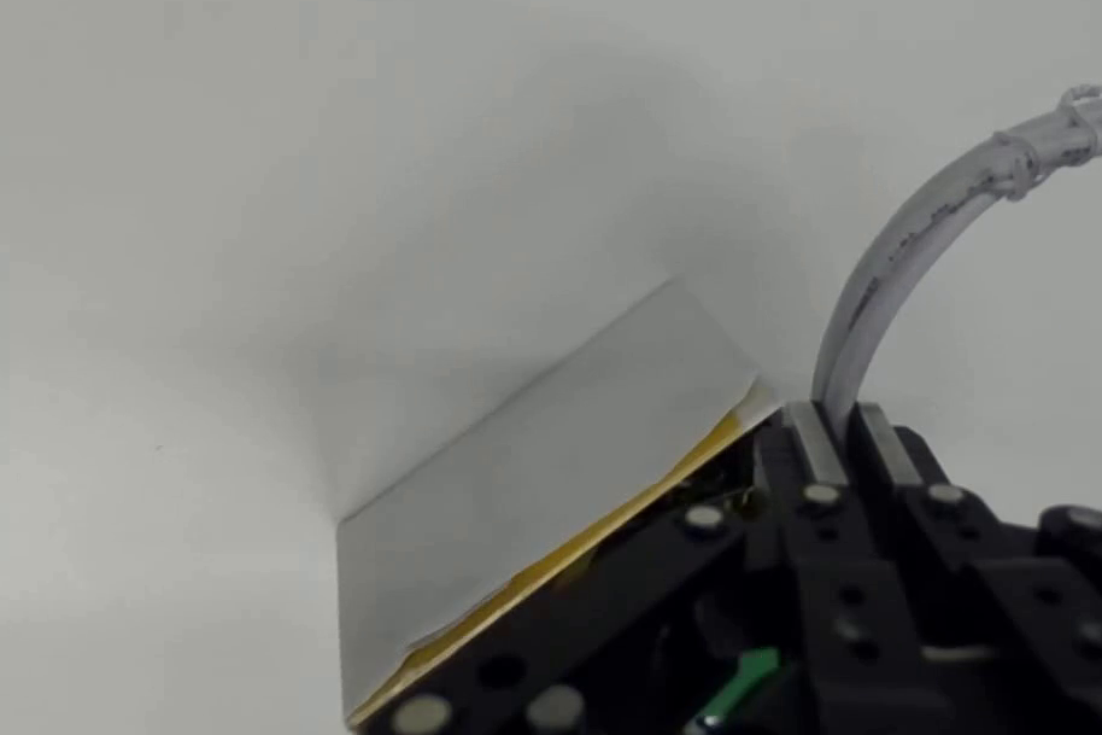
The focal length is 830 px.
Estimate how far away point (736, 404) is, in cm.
26.0
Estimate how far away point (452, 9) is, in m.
0.266
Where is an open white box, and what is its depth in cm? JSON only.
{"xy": [554, 436], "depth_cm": 30.4}
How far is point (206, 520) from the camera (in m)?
0.319
